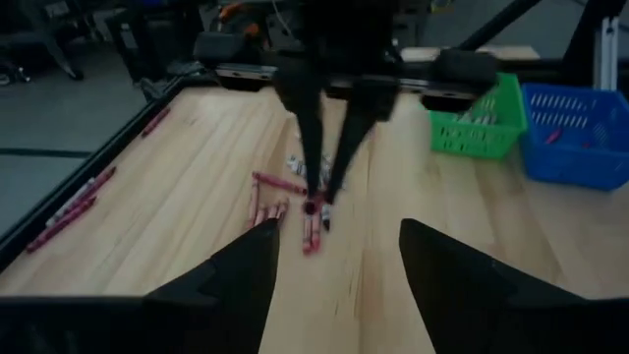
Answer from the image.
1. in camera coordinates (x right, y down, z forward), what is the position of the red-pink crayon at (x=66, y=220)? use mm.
-307, 50, 387
